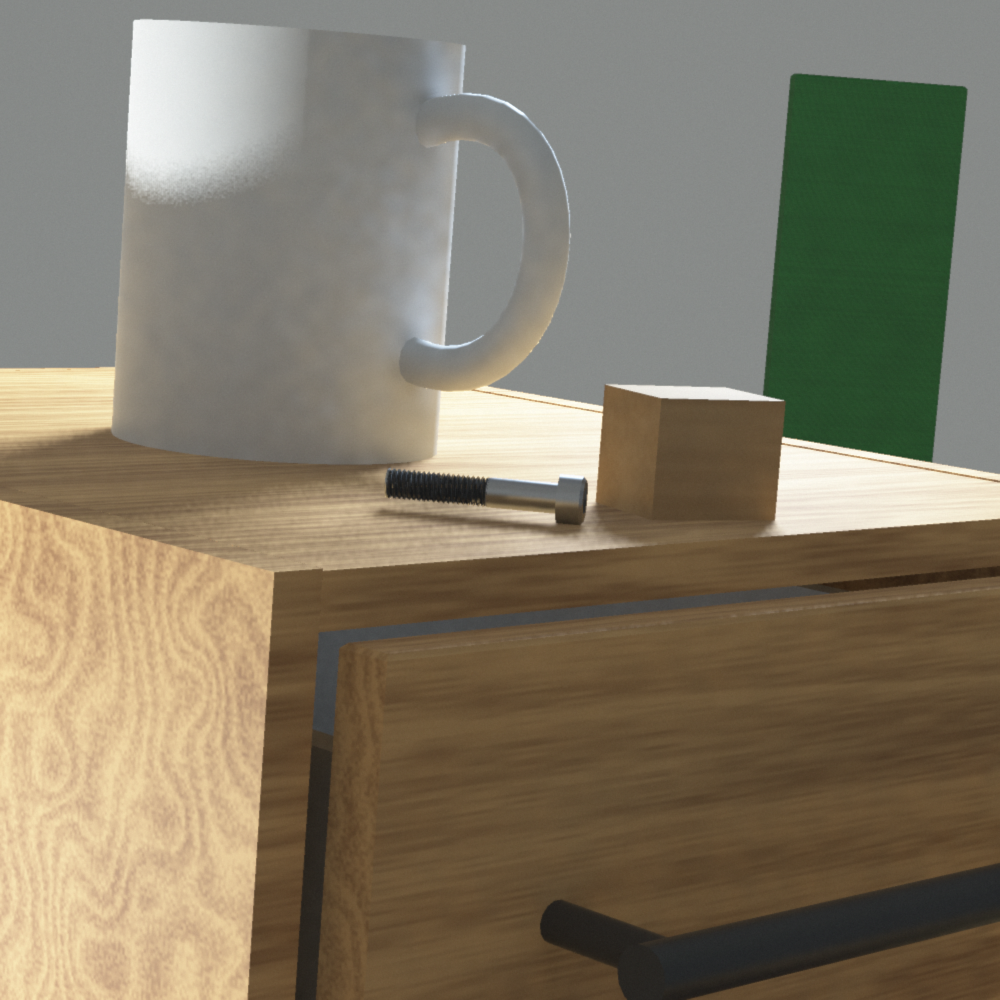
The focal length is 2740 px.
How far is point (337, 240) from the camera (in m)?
0.577
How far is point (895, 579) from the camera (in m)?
0.665
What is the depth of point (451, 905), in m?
0.462
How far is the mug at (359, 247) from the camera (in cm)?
61.3
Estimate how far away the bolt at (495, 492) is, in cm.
52.9
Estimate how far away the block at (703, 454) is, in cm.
54.8
